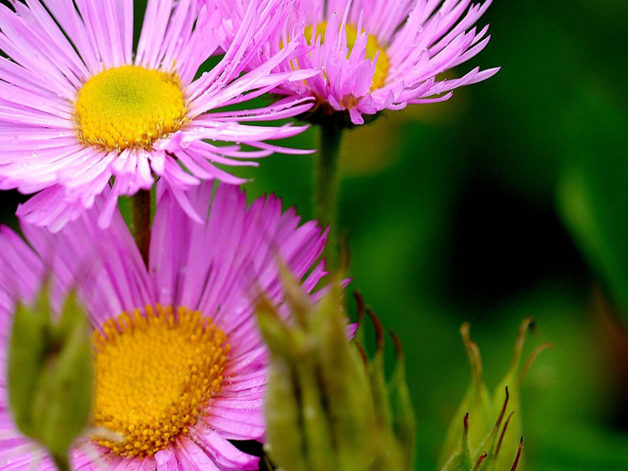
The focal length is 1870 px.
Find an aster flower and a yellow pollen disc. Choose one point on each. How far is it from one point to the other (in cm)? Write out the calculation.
Aster flower: at (141, 363), depth ≈ 17.5 cm
Yellow pollen disc: at (155, 376), depth ≈ 17.2 cm
Offset in the image plane ≈ 0.2 cm
Depth offset = 17.5 - 17.2 = 0.3 cm
Distance = sqrt(offset in the image plane^2 + depth offset^2) = sqrt(0.2^2 + 0.3^2) = 0.4 cm
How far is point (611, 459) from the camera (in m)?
0.232
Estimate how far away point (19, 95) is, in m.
0.175
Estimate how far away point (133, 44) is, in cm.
18.6
